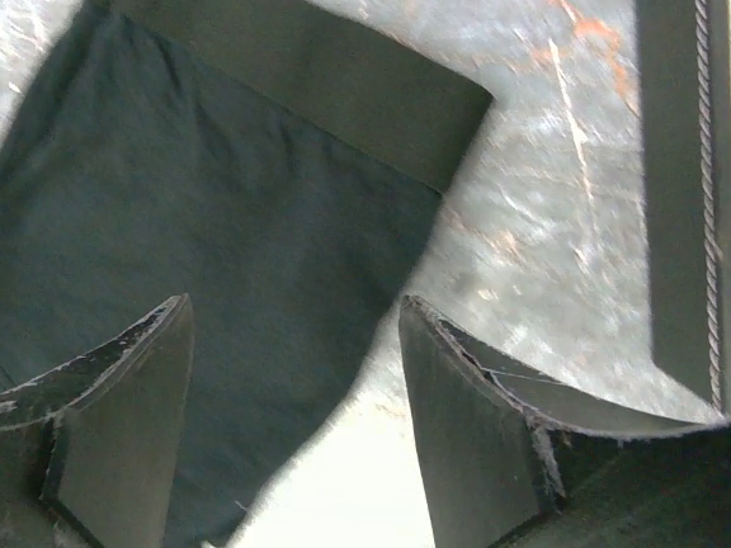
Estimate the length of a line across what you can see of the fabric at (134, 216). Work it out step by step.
Actual span ~ 18.6 cm
Endpoints: (3, 147), (369, 341)
Span in the image = sqrt((369 - 3)**2 + (341 - 147)**2) = 414 px
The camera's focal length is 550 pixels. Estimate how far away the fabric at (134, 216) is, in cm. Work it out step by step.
Depth = focal length * actual span / span in the image = 550 * 18.6 / 414 = 24.7 cm
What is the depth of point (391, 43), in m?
0.211
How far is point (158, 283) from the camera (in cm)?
24.1
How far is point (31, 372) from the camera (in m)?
0.258
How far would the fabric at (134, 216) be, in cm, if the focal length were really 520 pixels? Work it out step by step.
Depth = focal length * actual span / span in the image = 520 * 18.6 / 414 = 23.4 cm
